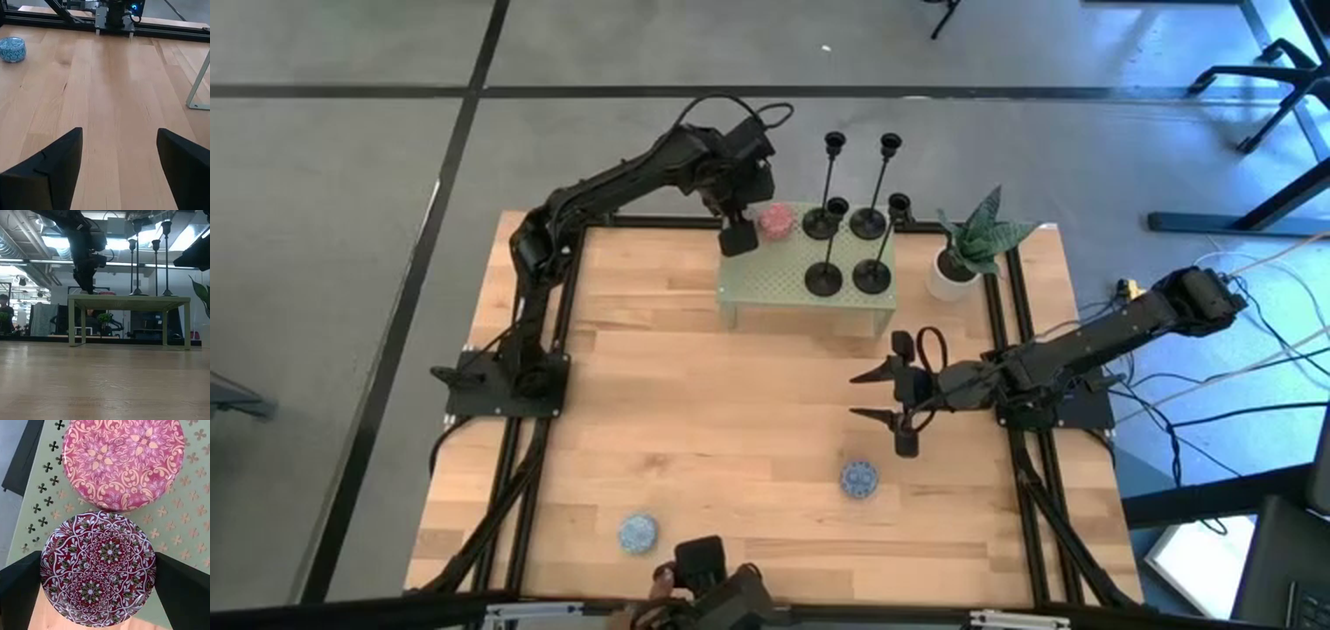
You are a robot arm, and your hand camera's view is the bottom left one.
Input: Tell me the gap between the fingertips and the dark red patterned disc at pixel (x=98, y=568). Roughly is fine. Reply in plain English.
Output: Distance from the fingertips to the dark red patterned disc at pixel (x=98, y=568): 2 centimeters.
